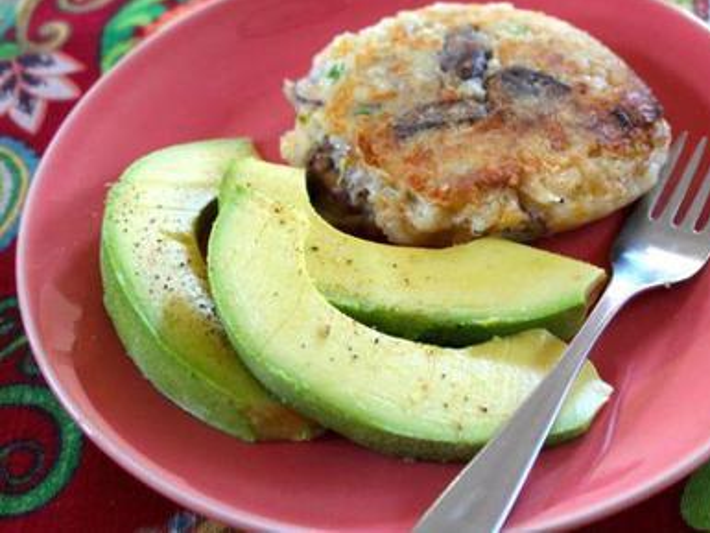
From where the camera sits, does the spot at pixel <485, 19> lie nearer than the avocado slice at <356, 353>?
No
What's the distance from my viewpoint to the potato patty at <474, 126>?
Approximately 36.8 centimetres
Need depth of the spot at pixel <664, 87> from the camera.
Approximately 40.3 centimetres
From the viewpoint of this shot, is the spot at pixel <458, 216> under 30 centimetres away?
No
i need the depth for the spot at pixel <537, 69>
Approximately 38.1 centimetres
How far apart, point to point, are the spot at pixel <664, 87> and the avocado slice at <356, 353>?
Approximately 13.7 centimetres
